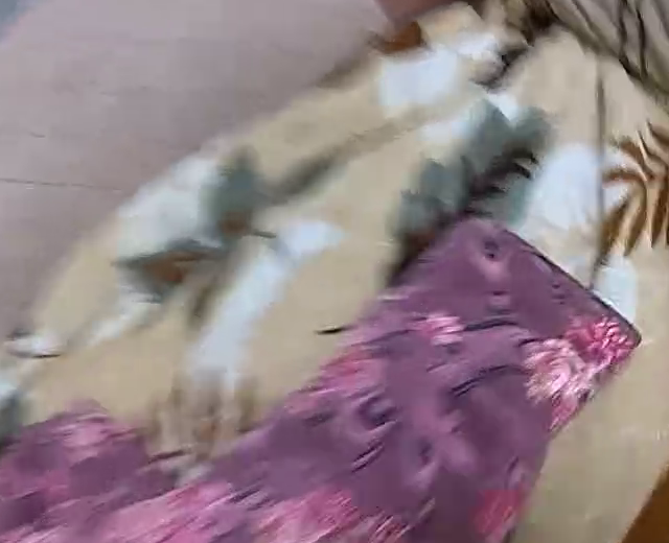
Prompt: Depth to pixel (189, 221), please.
(A) 28 centimetres (B) 18 centimetres (C) 42 centimetres (D) 64 centimetres
Response: (C)

Prompt: Depth to pixel (19, 250), please.
(A) 44 centimetres (B) 31 centimetres (C) 64 centimetres
Response: (A)

Prompt: Depth to pixel (379, 310), please.
(A) 26 centimetres (B) 39 centimetres
Response: (A)

